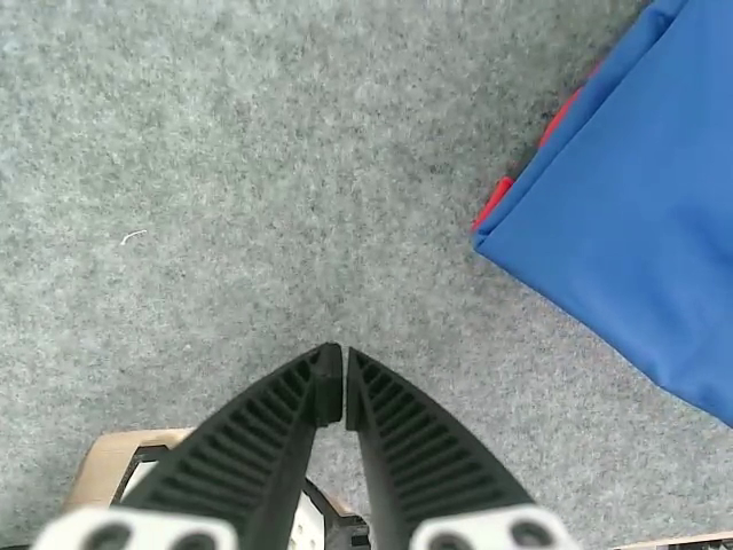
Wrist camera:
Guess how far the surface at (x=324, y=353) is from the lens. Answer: Approximately 13.2 cm.
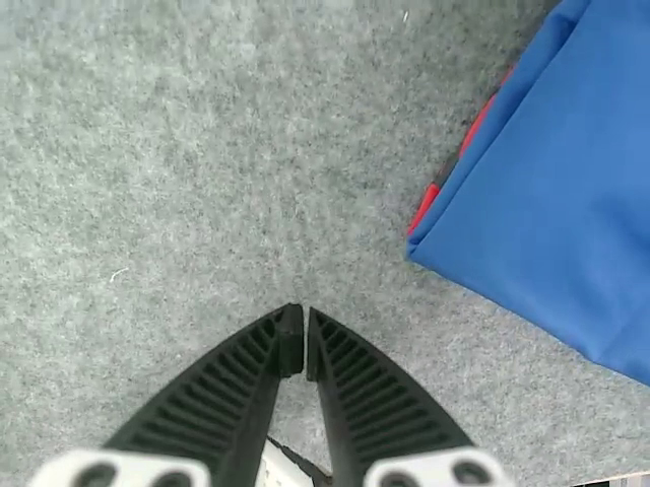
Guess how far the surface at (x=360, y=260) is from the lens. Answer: Approximately 23.8 cm.
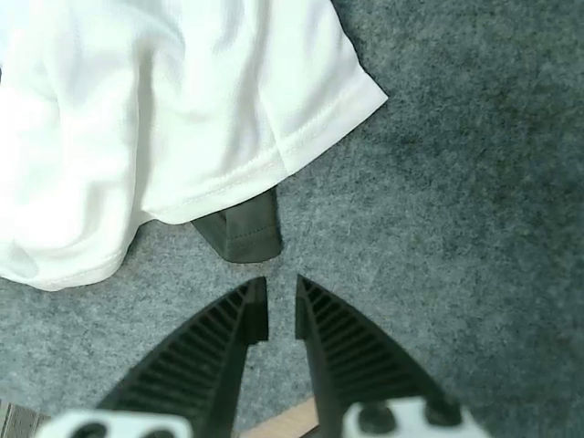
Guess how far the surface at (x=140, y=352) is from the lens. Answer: Approximately 25.6 cm.
